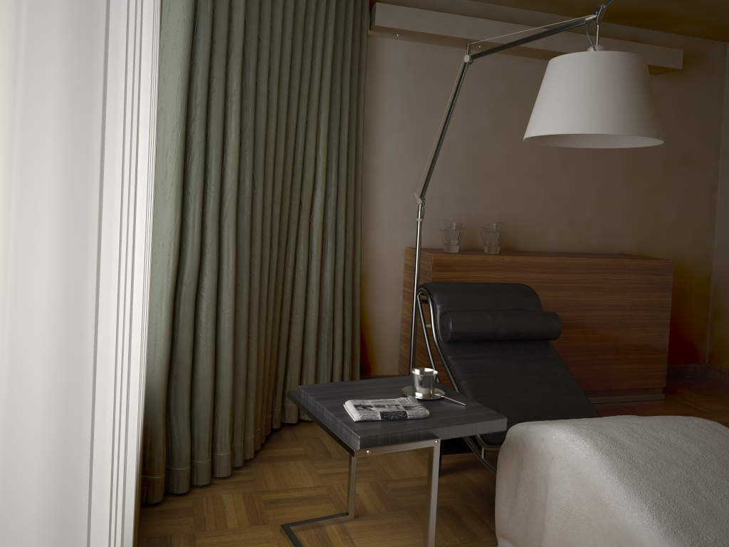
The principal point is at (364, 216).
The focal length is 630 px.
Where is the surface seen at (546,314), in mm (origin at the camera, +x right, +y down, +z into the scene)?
(834, 447, 2884)

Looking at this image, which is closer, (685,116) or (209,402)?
(209,402)

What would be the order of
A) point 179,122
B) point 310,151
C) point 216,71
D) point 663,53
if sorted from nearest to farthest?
point 179,122 < point 216,71 < point 310,151 < point 663,53

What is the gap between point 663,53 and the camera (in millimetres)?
4168

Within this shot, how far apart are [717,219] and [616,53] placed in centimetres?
328

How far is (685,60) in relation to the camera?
4.51 m

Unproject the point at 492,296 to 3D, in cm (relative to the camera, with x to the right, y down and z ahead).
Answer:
(60, 38, 297)

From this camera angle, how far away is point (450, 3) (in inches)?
155

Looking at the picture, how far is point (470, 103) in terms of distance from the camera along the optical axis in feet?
13.2

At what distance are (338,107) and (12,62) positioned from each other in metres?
3.09

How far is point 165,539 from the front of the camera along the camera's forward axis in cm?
211

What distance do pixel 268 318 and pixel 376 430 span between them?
122cm

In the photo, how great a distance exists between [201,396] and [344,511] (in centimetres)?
70

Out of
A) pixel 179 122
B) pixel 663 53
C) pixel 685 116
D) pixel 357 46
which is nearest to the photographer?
pixel 179 122

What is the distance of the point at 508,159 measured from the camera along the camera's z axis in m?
4.11

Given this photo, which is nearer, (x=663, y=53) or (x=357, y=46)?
(x=357, y=46)

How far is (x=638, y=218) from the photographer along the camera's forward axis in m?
4.44

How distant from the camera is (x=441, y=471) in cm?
276

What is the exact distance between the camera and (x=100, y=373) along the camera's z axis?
499 millimetres

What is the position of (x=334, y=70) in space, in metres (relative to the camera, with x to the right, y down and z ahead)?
(-0.16, -0.77, 3.30)

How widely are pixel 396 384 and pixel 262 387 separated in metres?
0.84

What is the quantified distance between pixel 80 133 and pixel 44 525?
8.1 inches

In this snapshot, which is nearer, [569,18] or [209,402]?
[209,402]
